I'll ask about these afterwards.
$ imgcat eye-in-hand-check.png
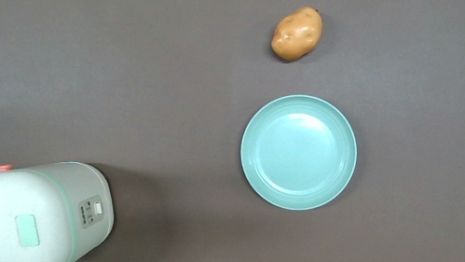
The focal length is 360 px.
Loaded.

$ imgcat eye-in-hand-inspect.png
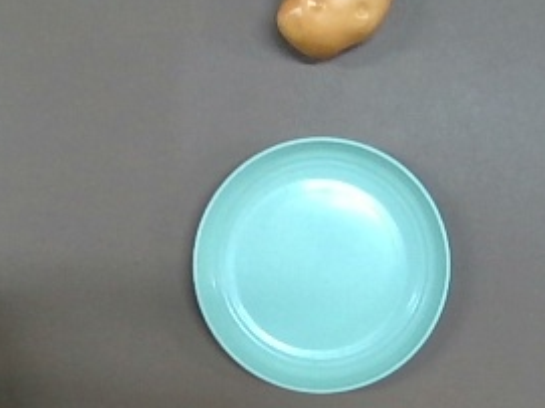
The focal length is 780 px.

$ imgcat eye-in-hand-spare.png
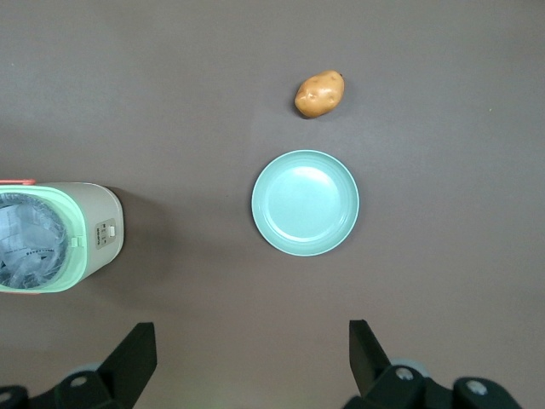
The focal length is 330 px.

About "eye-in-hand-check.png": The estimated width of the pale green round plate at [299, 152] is 20.0 cm.
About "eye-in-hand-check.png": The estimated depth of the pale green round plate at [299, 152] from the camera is 63.3 cm.
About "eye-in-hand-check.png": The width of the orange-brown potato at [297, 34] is 6.6 cm.
